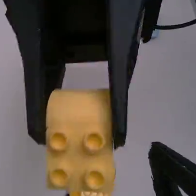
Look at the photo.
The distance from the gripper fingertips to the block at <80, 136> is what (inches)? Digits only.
0.7
